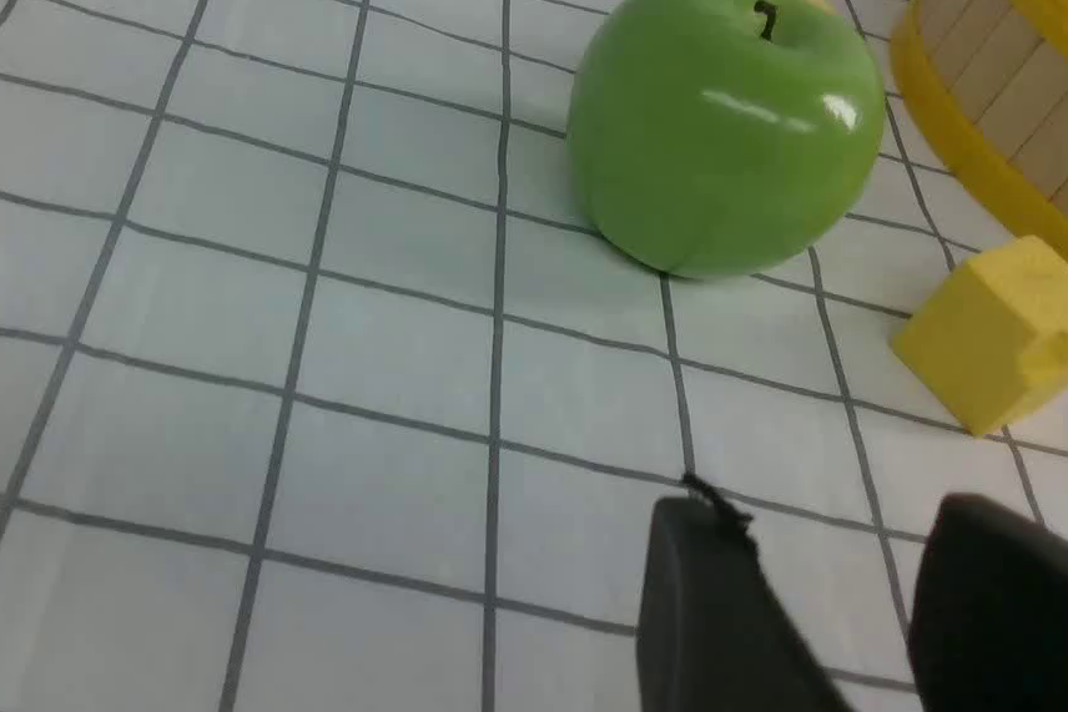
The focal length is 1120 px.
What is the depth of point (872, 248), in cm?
35.6
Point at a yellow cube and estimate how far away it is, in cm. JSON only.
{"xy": [1013, 326], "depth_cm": 29.4}
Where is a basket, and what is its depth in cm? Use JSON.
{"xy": [1036, 49], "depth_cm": 36.6}
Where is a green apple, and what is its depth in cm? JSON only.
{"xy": [725, 114], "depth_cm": 27.5}
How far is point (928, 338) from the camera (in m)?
0.32
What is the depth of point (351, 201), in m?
0.30
